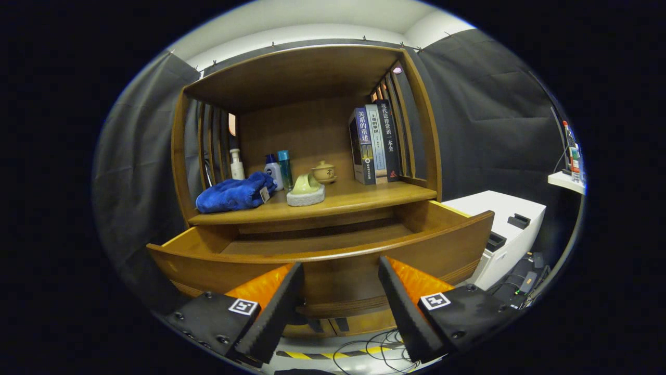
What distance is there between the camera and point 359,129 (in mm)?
443

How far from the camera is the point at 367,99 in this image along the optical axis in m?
0.598

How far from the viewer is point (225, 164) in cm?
48.9

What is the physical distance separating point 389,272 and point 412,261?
0.047 meters

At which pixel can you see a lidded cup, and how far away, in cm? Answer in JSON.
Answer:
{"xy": [323, 171], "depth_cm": 56.6}

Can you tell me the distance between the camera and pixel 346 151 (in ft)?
2.133

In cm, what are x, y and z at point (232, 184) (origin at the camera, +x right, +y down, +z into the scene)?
(-29.5, -3.4, 41.4)

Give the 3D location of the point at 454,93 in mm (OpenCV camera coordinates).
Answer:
(894, -887, 829)

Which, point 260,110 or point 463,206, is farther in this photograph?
point 260,110

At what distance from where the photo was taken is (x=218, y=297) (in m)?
0.060

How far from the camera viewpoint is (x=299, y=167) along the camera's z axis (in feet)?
2.149

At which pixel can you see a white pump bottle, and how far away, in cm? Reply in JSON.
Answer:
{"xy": [238, 164], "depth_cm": 52.5}

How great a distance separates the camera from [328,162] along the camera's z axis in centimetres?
65.7

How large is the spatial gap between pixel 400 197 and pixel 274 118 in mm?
596

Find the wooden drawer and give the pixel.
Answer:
(333, 249)

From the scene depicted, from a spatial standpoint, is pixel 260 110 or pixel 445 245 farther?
pixel 260 110

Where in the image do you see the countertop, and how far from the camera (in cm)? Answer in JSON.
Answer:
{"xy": [364, 200], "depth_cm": 31.9}

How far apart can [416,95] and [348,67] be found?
0.762 ft

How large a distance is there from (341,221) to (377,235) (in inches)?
5.24

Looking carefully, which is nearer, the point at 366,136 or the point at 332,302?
the point at 332,302

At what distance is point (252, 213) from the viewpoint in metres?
0.314
